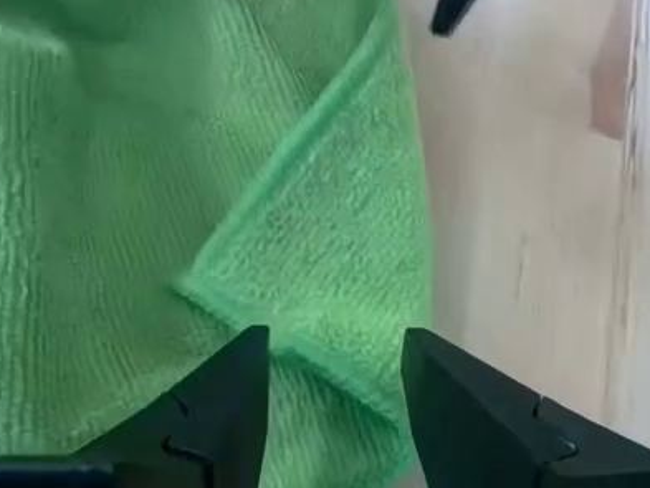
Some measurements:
excess range of the spot at pixel [543, 348] relative to the spot at pixel [235, 354] = 2 in
excess range of the spot at pixel [621, 250] relative to the spot at pixel [134, 45] = 1 in
camera depth of the spot at pixel [308, 262] = 5 in
d(the spot at pixel [472, 121], the spot at pixel [621, 250]) = 2 in
